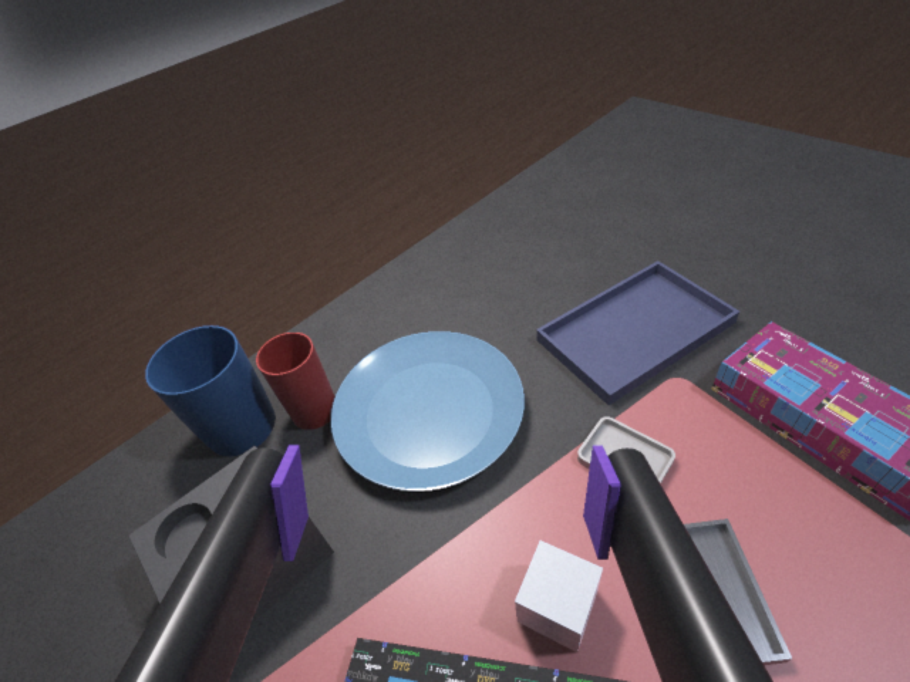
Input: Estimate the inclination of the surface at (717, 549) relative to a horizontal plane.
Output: 0 degrees
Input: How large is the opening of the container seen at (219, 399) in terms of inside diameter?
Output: 3.2 inches
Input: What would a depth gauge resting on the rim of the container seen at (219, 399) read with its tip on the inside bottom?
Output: 4.3 inches
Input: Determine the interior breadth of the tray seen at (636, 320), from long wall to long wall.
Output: 4.3 inches
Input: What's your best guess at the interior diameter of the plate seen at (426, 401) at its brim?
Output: 7.7 inches
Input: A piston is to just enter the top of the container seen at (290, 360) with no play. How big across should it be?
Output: 2.0 inches
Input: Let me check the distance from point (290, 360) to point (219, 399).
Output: 3.4 inches
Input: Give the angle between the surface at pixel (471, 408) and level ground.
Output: 0 degrees
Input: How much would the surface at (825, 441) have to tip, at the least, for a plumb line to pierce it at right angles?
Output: 90 degrees
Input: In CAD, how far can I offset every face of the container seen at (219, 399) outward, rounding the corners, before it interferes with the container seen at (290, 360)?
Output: 0.4 inches
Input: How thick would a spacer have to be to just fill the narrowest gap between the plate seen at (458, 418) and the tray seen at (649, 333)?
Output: 2.1 inches
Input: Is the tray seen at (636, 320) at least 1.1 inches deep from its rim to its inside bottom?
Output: no
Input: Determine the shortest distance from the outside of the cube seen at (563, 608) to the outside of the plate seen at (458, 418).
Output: 3.5 inches
